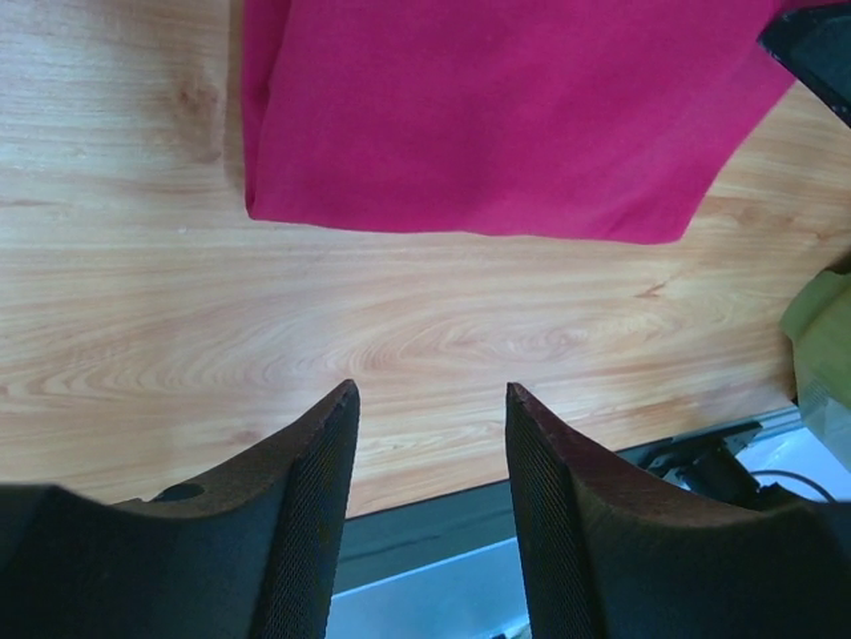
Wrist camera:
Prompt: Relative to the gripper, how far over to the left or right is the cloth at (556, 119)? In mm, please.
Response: right: 45

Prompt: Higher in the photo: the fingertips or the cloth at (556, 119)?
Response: the cloth at (556, 119)

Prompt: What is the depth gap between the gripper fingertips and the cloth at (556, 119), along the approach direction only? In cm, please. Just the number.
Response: 9.7

